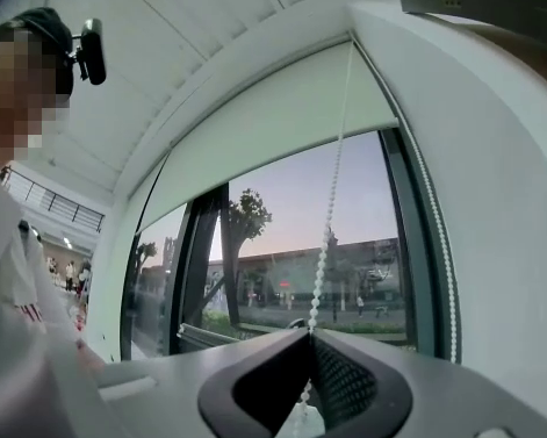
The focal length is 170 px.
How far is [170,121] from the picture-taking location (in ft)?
5.035

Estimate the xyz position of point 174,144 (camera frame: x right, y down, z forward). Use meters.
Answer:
(-0.970, -0.727, 1.642)

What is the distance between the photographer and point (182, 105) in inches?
55.13

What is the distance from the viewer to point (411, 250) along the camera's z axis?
0.860 ft

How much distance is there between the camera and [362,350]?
0.061 m

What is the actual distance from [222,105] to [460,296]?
1.631 meters

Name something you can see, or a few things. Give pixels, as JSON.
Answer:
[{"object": "window", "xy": [275, 266]}, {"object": "pale roller blind", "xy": [287, 127]}, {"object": "bead chain", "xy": [325, 235]}]

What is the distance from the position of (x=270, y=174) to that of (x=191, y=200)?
399 mm

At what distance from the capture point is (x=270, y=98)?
81.1 cm

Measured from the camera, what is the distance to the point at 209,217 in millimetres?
819

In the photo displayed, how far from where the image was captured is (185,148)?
1.308 meters

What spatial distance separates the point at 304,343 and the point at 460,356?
0.294m

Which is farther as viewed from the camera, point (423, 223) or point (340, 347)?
point (423, 223)

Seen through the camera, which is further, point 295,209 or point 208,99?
point 208,99

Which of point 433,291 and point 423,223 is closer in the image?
point 433,291

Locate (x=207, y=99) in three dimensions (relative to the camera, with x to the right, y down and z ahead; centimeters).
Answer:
(-54.6, -93.6, 128.6)

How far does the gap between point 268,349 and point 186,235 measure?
0.793m

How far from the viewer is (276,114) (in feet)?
2.235
